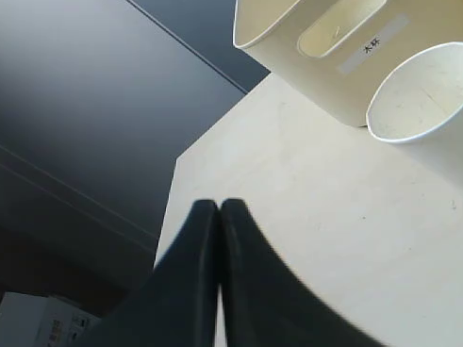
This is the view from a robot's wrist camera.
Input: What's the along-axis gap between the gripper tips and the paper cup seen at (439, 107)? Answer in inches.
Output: 8.4 inches ahead.
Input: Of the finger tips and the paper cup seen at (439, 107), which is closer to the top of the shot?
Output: The paper cup seen at (439, 107) is closer to the top edge than the finger tips.
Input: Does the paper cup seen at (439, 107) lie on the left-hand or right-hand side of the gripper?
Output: right
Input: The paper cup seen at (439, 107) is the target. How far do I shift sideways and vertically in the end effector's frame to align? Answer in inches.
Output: It's 6.3 inches to the right and 1.7 inches down in the gripper's frame.
